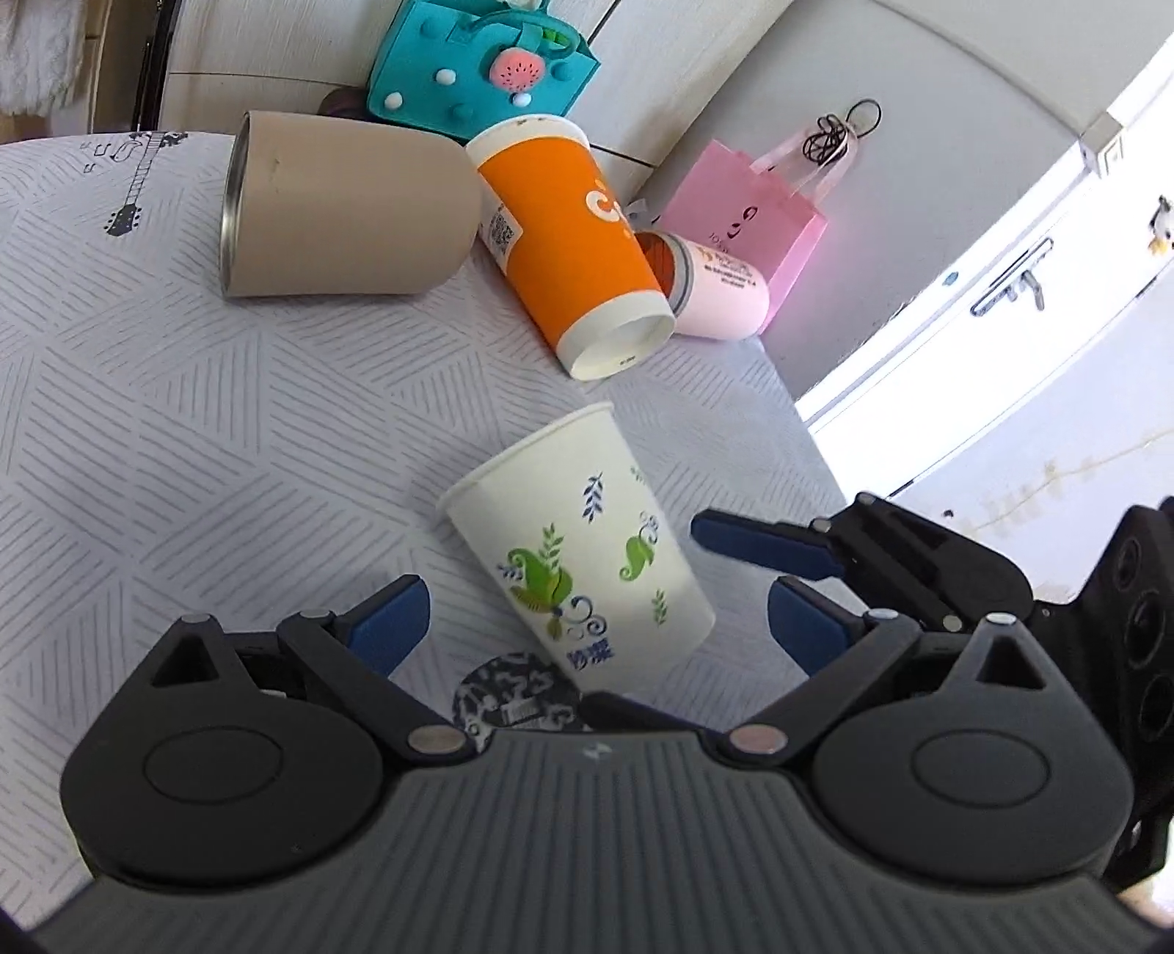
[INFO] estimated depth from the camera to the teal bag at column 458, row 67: 58.1 centimetres
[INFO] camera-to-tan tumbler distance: 16.3 centimetres
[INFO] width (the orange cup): 6.6 centimetres
